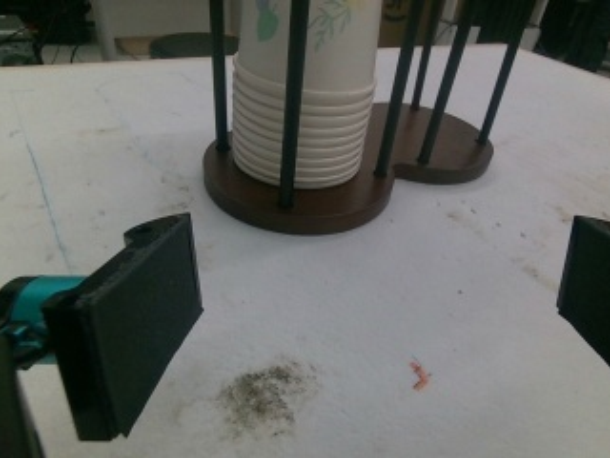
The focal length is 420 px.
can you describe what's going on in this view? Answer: a gripper with two black jaws is open above a worn white table. ahead of it is a dark brown holder with black rods, with a stack of white cups inside. the table has a dark smudge and a little orange-red mark or scrap on it.
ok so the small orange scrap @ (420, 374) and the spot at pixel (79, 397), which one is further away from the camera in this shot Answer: The farther one is the small orange scrap @ (420, 374).
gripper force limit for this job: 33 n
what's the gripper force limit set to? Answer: 33 n
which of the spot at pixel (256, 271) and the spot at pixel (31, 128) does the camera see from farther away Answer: The spot at pixel (31, 128).
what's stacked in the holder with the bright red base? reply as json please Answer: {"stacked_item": "paper cups", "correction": "the holder's base is dark brown, not bright red"}
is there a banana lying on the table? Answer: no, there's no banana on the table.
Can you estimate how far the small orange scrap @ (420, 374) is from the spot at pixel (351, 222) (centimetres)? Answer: Looks like 8.6 centimetres.
